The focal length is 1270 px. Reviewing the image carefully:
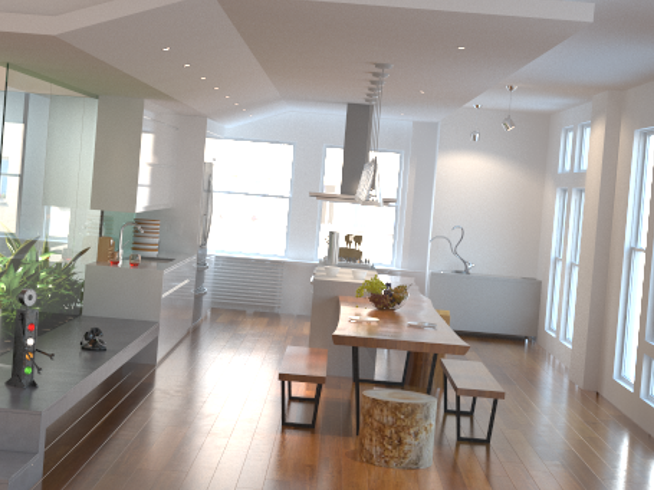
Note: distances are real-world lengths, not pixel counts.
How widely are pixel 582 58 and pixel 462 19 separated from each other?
121 inches

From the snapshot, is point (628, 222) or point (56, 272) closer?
point (56, 272)

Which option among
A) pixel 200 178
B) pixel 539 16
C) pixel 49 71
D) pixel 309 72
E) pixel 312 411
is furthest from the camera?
pixel 200 178

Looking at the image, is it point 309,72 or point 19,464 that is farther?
point 309,72

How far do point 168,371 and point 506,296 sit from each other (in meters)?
5.59

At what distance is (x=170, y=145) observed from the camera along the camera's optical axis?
12.7 meters

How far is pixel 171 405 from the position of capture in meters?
9.10

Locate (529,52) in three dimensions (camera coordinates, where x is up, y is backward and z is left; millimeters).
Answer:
(1124, -7425, -1181)

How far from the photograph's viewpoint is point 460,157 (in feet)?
50.5

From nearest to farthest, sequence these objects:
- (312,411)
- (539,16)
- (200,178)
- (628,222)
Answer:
(539,16)
(312,411)
(628,222)
(200,178)

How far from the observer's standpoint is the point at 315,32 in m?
7.26

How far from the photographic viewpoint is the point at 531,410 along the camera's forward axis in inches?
402

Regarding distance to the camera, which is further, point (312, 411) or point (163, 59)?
point (312, 411)

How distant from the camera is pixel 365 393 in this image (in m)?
7.89

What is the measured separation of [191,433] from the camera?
323 inches

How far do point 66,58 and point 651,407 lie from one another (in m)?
5.09

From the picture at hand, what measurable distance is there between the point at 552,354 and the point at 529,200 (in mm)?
2256

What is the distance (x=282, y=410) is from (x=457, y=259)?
278 inches

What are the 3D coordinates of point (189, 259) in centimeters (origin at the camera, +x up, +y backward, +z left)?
(-14, -1274, 138)

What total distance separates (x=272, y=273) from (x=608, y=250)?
555cm

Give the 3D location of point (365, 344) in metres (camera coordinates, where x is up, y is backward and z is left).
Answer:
(-0.64, -8.21, -0.25)

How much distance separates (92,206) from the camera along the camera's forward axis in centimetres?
1090

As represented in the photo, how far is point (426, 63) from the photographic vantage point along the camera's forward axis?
8.57 meters
